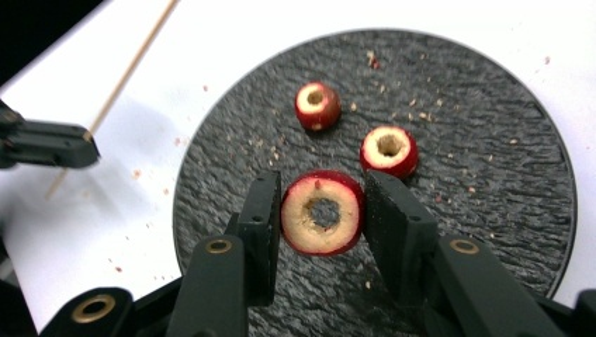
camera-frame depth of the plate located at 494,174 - 15 centimeters
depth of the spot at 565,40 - 18 centimeters
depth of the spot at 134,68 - 31 centimeters
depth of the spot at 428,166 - 17 centimeters
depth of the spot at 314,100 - 19 centimeters
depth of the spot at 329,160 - 19 centimeters
